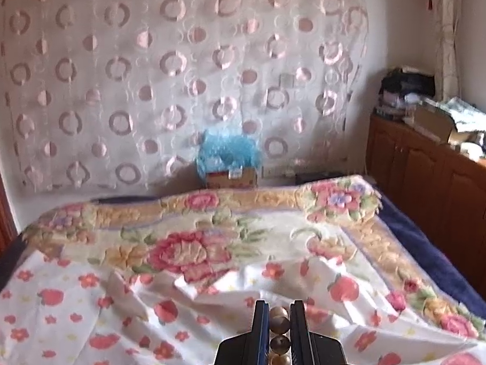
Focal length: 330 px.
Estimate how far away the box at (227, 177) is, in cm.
185.7
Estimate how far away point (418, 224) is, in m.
1.804
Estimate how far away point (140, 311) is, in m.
0.753
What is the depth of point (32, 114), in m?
1.442
